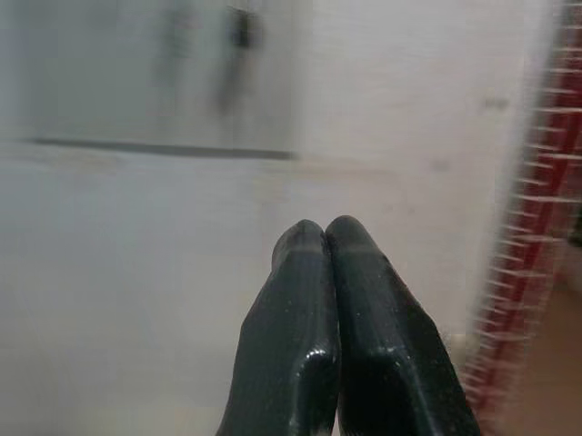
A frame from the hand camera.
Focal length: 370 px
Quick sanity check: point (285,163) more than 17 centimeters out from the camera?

yes

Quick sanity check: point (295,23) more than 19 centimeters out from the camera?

yes

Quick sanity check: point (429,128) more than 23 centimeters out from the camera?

yes

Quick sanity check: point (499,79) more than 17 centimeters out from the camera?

yes

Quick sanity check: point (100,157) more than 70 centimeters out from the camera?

no

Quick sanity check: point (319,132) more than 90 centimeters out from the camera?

no

